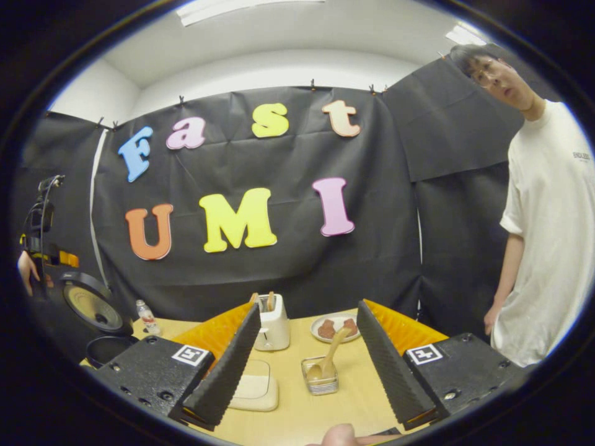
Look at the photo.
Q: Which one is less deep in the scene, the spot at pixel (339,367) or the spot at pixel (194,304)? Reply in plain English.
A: Of the spot at pixel (339,367) and the spot at pixel (194,304), the shallower in depth is the spot at pixel (339,367).
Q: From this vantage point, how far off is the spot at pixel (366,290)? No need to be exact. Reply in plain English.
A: The depth at the spot at pixel (366,290) is 90 cm.
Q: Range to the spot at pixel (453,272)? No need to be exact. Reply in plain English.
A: Relative to the camera, the spot at pixel (453,272) sits at a depth of 69 cm.
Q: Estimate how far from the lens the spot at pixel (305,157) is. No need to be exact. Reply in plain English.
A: The depth of the spot at pixel (305,157) is 95 cm.
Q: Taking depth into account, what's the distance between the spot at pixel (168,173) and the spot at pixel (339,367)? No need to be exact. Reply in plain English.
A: The distance separating the spot at pixel (168,173) and the spot at pixel (339,367) is roughly 117 cm.
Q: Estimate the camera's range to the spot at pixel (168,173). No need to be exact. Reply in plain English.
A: The estimated depth of the spot at pixel (168,173) from the camera is 84 cm.
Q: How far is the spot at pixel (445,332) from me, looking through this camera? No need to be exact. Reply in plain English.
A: The depth of the spot at pixel (445,332) is 66 cm.
